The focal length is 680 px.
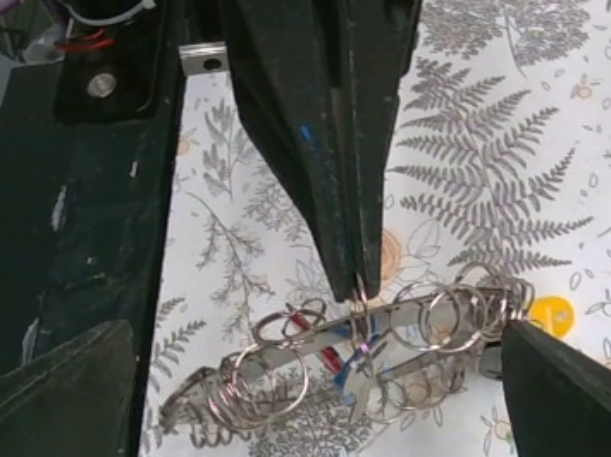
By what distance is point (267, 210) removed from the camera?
0.387 metres

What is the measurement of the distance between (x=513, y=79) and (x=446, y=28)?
58 mm

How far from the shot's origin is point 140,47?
459mm

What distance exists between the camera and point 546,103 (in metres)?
0.384

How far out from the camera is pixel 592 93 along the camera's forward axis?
381 millimetres

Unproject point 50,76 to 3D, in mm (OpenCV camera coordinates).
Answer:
(-175, -105, 471)

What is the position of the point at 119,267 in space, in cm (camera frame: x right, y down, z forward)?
(-10.7, 2.2, 39.1)

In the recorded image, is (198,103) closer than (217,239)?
No

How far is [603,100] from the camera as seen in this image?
0.378 metres

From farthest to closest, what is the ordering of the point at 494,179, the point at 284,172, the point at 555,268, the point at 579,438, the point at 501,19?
1. the point at 501,19
2. the point at 494,179
3. the point at 555,268
4. the point at 284,172
5. the point at 579,438

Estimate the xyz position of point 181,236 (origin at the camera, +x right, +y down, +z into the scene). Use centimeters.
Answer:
(-7.1, 0.5, 38.9)

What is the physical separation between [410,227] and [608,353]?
11.7cm

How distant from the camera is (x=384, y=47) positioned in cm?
17.2

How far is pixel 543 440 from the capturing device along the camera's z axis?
11.7 centimetres

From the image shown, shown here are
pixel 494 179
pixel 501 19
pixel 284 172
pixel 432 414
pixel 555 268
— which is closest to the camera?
pixel 284 172

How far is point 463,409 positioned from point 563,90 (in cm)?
19.4

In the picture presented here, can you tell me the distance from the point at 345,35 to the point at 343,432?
210 millimetres

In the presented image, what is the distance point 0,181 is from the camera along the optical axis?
0.436 meters

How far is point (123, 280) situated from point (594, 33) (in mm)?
313

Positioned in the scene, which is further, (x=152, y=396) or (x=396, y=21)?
(x=152, y=396)

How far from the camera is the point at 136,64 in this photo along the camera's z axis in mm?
453

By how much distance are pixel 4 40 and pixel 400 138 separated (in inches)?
12.03

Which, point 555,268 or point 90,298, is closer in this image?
point 555,268
